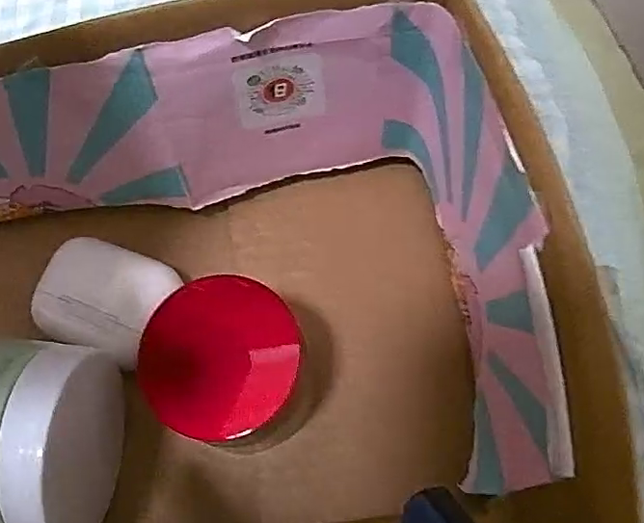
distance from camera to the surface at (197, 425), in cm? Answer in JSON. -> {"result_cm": 16.7}
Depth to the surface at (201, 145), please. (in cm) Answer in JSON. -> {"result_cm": 20.6}
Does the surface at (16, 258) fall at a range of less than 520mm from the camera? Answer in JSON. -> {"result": true}
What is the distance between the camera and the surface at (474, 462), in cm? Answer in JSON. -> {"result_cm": 18.6}
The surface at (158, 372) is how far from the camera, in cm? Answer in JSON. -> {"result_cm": 17.3}
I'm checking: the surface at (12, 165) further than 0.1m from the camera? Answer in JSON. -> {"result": true}
